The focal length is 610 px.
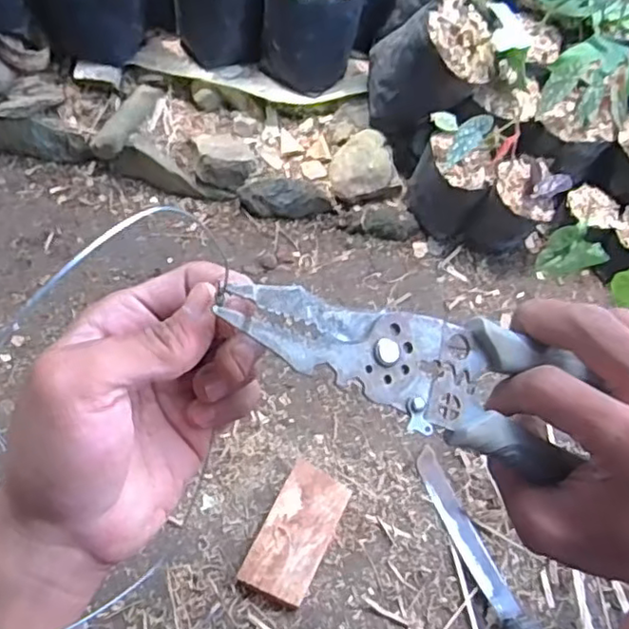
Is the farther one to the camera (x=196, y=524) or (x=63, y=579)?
(x=196, y=524)

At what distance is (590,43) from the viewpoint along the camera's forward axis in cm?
113.9

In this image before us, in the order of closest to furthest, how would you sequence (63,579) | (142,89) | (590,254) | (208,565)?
(63,579), (208,565), (590,254), (142,89)

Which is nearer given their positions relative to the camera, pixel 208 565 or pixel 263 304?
pixel 263 304

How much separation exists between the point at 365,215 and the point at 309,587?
0.66 meters

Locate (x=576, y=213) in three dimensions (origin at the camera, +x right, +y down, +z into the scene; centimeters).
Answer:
(46.3, -17.0, 111.1)

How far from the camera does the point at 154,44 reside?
3.978 feet

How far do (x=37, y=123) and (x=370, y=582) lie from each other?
3.193ft

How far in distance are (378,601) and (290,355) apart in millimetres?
653

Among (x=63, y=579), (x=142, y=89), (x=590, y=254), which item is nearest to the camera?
(x=63, y=579)

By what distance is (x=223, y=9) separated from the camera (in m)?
1.10

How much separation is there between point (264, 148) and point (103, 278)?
1.217ft

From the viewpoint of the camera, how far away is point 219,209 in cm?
118.0

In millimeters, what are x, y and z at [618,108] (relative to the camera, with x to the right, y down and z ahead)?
(505, -331, 1070)

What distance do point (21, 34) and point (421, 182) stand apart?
0.74 metres

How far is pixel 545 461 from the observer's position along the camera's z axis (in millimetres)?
258

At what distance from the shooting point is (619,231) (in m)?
1.10

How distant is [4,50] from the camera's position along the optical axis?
1.15m

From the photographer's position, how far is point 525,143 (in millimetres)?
1135

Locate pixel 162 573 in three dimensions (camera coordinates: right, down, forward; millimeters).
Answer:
(-198, 338, 761)

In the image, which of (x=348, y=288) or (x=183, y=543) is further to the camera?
(x=348, y=288)

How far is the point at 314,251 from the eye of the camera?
114.2 cm

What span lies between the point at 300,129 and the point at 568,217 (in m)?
0.51
